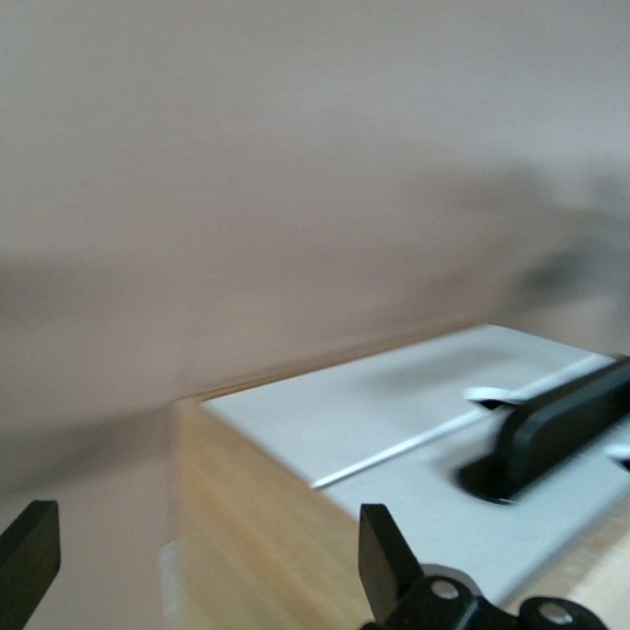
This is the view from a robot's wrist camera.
sideways move to the handle seen at column 562, row 425 - right 164 mm
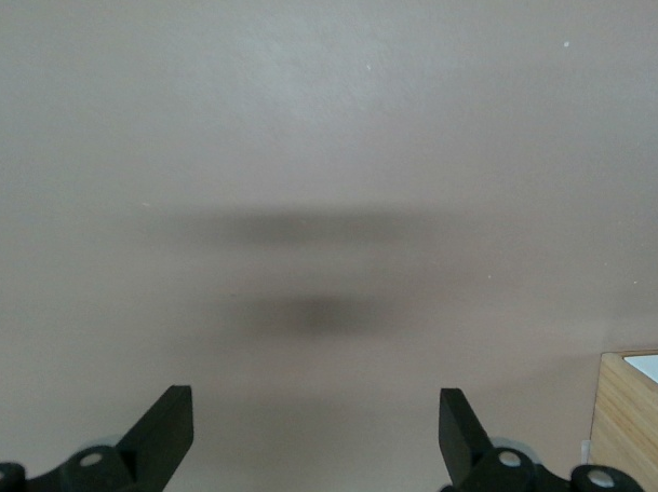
sideways move to the box seen at column 643, row 423 - right 279 mm
